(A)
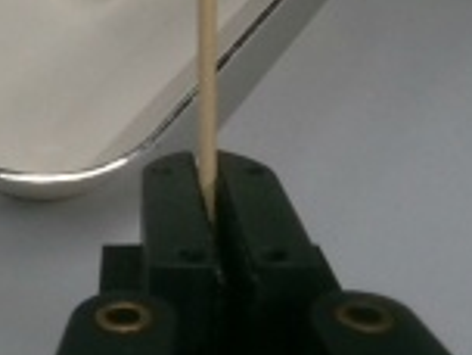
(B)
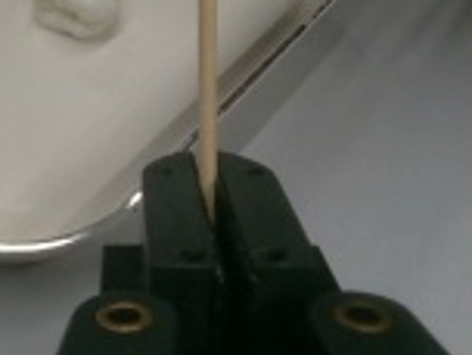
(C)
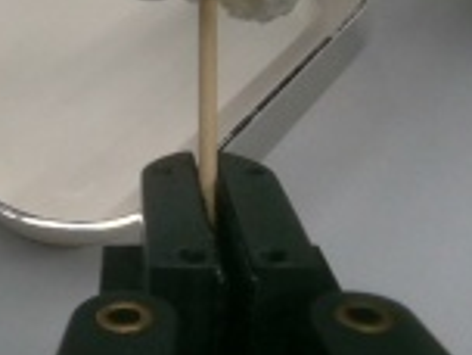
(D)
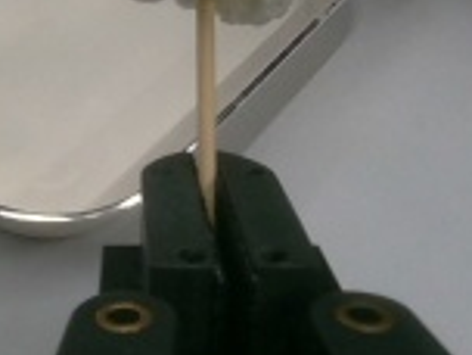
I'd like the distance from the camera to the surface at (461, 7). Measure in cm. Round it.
24 centimeters.
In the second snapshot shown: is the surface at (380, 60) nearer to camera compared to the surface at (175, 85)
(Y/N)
N.
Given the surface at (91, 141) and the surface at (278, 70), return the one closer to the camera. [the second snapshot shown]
The surface at (91, 141).
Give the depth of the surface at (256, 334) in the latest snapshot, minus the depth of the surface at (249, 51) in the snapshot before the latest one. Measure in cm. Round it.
-13 centimeters.
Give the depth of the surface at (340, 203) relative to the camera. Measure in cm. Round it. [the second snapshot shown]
17 centimeters.
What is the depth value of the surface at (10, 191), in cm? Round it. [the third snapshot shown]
15 centimeters.
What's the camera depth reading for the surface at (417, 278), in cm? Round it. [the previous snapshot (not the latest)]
17 centimeters.
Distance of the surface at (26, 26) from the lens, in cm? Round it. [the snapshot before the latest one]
18 centimeters.
